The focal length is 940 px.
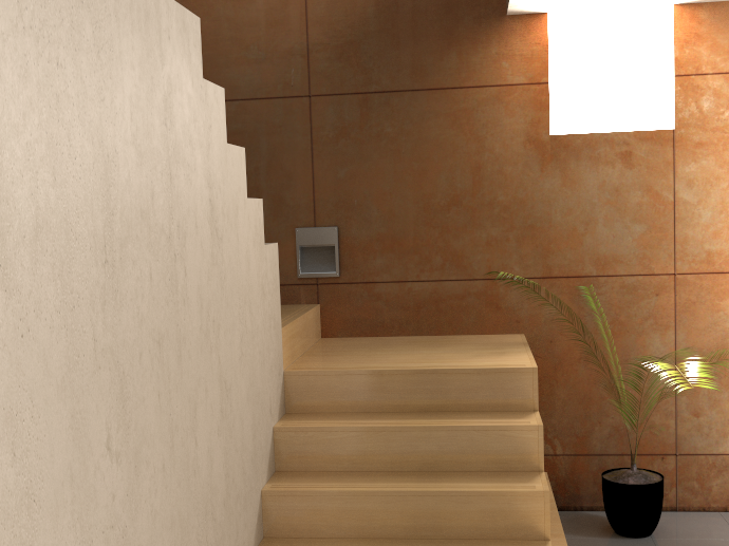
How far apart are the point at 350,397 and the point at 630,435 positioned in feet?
5.53

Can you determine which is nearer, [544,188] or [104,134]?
[104,134]

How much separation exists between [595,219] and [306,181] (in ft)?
4.84

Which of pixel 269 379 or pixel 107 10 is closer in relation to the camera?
pixel 107 10

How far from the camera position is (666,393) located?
4457 mm

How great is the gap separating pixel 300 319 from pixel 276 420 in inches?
27.8

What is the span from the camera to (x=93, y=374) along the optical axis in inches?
77.5

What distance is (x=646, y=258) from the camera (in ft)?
15.4

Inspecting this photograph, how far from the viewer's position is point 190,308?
2.66 meters

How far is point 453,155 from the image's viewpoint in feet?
15.7

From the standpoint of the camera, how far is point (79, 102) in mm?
1945

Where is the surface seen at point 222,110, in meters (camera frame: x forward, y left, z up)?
(3.08, 0.47, 0.53)

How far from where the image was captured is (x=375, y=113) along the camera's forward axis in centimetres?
480

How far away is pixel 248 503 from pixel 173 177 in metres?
1.29

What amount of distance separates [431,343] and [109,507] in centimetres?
270

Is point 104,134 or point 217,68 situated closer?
point 104,134

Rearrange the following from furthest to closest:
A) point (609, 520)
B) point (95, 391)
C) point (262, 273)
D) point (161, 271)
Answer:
point (609, 520) → point (262, 273) → point (161, 271) → point (95, 391)

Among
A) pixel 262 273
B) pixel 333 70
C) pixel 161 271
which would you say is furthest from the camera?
pixel 333 70

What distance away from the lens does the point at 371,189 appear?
4.83 m

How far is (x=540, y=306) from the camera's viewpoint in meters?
4.78

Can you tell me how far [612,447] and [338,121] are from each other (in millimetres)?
2173

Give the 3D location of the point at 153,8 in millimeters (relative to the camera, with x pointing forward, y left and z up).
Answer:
(2429, 546, 683)

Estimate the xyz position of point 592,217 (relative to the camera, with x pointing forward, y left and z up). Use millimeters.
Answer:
(4715, -1138, 280)
